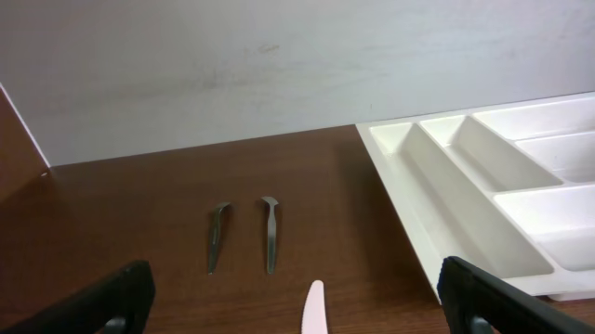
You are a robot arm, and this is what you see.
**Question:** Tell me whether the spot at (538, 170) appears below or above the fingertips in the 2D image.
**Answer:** In the 2D image, the spot at (538, 170) is above the fingertips.

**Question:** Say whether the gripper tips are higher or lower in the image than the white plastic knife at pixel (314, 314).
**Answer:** In the image, the gripper tips appear higher than the white plastic knife at pixel (314, 314).

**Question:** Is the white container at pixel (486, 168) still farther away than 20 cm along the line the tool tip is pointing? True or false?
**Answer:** True.

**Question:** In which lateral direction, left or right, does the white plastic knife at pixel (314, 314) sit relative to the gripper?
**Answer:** To reach the white plastic knife at pixel (314, 314), the hand has to go right.

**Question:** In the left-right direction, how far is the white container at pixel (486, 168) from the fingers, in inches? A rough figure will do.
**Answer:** The lateral shift required before the jaws line up with the white container at pixel (486, 168) is 10 in right.

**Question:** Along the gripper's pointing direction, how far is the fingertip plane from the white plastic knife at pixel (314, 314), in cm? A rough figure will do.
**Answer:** To be level with the white plastic knife at pixel (314, 314), the gripper must still advance 11 cm.

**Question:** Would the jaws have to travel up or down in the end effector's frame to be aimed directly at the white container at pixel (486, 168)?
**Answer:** For pointing at the white container at pixel (486, 168), the required vertical shift in the gripper's frame is down.

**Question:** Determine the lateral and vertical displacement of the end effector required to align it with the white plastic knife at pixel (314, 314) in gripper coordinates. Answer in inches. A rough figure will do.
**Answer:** To center the white plastic knife at pixel (314, 314) on the tool axis, the gripper moves 1 in right and 6 in down.

